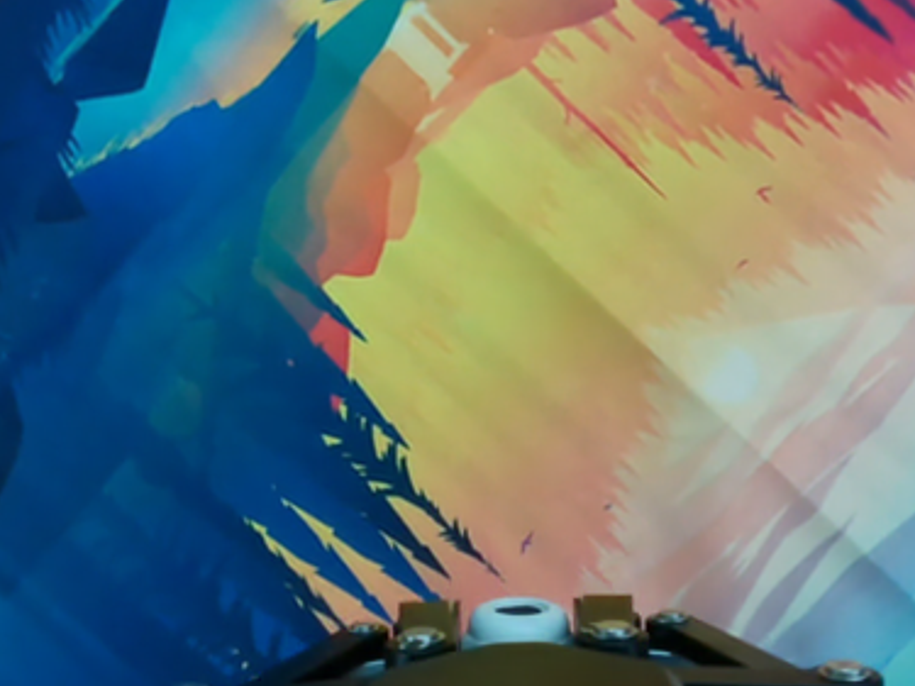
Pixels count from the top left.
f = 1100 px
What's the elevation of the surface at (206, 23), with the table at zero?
0 mm
